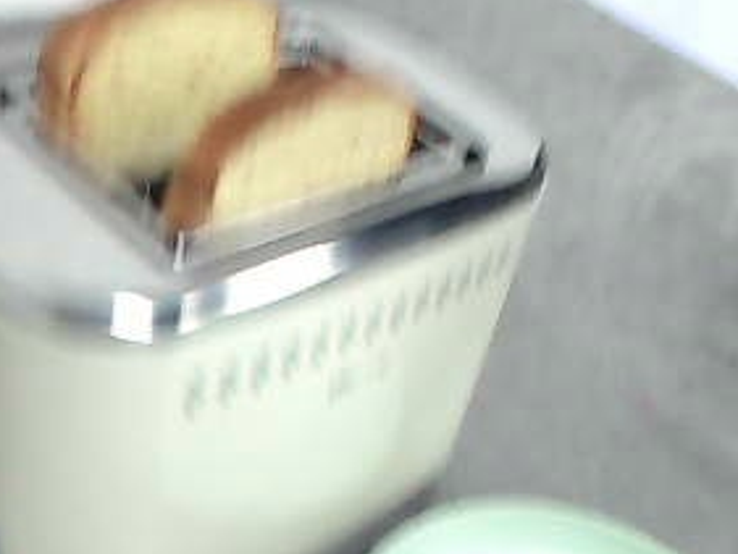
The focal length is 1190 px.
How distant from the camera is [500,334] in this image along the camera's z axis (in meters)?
0.70

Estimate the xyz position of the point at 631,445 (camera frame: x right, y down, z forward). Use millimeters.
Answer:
(143, 92, 645)

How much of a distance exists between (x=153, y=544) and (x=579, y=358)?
1.146ft

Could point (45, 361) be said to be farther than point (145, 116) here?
No

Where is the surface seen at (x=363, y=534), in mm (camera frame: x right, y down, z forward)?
(-2, 119, 547)

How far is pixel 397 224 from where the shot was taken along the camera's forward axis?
423 mm

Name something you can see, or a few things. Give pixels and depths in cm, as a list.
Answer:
- bread (156, 69): 43.9 cm

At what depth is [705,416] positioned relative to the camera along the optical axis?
26.73 inches

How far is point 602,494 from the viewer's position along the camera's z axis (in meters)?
0.61

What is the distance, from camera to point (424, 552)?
517 millimetres

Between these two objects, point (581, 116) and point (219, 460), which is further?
point (581, 116)

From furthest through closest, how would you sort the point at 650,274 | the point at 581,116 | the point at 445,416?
the point at 581,116 > the point at 650,274 > the point at 445,416

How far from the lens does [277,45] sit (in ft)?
1.57

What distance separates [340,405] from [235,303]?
9.1cm

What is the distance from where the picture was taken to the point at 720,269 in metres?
0.82

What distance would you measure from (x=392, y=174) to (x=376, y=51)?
0.376 feet

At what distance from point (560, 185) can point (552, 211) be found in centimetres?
4.0

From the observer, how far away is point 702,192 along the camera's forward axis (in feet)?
2.98
